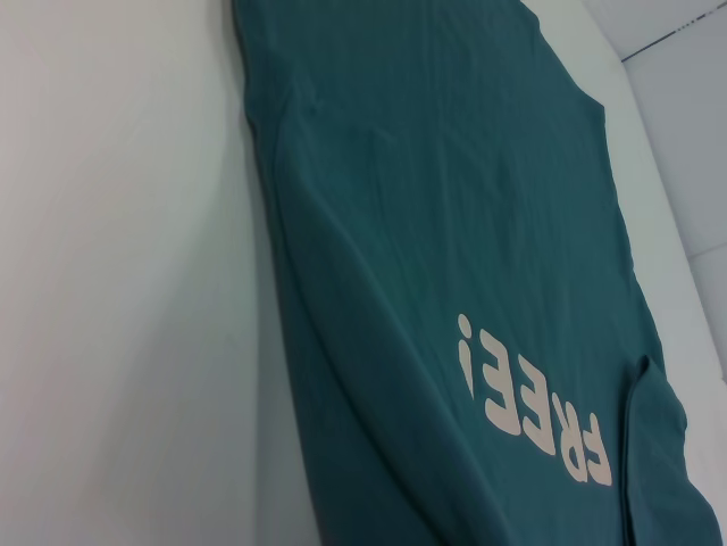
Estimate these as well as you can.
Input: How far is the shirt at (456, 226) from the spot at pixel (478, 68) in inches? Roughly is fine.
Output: roughly 8 in
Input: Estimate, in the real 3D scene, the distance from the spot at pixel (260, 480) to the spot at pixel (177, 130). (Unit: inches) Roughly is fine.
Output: It comes to 5 in.
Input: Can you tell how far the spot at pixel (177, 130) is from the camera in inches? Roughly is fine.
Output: Approximately 10 in.
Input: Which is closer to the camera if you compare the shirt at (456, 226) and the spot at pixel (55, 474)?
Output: the spot at pixel (55, 474)
